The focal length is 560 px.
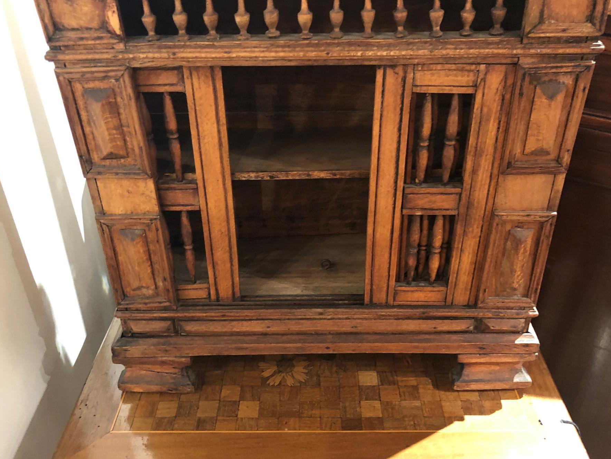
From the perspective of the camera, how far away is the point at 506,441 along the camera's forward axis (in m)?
1.10

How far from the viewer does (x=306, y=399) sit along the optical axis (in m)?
1.19

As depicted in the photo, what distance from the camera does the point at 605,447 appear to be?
1.47 meters

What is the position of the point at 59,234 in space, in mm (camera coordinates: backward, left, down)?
(-1407, 611, 13)

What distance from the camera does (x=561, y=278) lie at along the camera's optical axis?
53.3 inches

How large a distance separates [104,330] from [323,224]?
75 centimetres

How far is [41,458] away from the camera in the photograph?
129 centimetres

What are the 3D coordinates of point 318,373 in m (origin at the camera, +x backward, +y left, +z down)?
(-1.26, -0.03, 0.32)

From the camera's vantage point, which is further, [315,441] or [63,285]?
[63,285]

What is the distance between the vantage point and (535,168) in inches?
38.0

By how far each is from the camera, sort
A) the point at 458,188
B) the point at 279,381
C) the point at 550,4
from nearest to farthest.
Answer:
the point at 550,4, the point at 458,188, the point at 279,381

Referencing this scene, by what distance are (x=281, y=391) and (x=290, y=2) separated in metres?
0.82

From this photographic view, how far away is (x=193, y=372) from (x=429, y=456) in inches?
20.6

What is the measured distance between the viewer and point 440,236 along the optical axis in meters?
1.07

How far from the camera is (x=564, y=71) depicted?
89 cm

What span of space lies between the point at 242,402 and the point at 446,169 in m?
0.64

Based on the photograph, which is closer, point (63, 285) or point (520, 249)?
point (520, 249)

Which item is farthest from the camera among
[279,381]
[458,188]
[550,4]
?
[279,381]

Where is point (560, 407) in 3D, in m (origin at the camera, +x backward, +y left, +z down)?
(-1.17, -0.54, 0.38)

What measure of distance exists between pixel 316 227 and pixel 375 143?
49 centimetres

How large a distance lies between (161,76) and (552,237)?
2.91 ft

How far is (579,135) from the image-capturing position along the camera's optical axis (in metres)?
1.19

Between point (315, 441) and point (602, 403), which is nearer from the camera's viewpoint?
point (315, 441)
